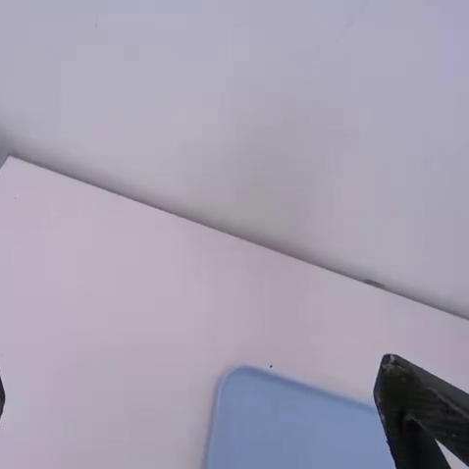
How far is the blue tray @ [275, 422] from the end effector fingertips, in m? No need to be exact. Answer: That's about 0.36 m.
